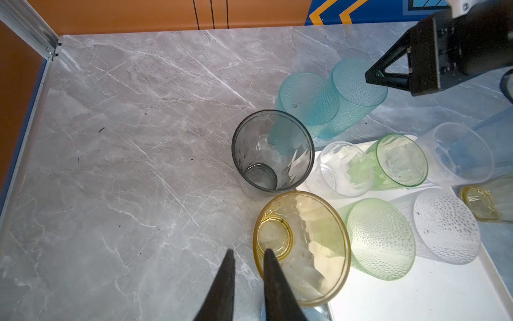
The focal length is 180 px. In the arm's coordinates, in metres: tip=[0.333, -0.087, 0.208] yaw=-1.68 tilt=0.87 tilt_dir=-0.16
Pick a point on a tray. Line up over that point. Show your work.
Tray: at (442, 291)
Spot straight below the gripper: (240, 246)
Gap right in the picture: about 0.303 m
Gap up in the picture: about -0.058 m
Picture right, in the arm's axes = (cos(yaw), sin(yaw)) = (cos(-1.68), sin(-1.68)) = (-0.109, -0.994)
Picture up, in the arm's axes = (-sin(yaw), cos(yaw)) = (0.994, -0.109)
Move = gap right * picture right + gap up * picture up = 0.303 * (-0.109, -0.994) + (-0.058) * (0.994, -0.109) = (-0.091, -0.295) m
Target = tip + move = (0.333, -0.087) + (-0.091, -0.295) = (0.242, -0.382) m
Length of the move = sqrt((-0.091)^2 + (-0.295)^2) = 0.309 m
Already lined up (within 0.02 m)? 0.309 >= 0.02, so no
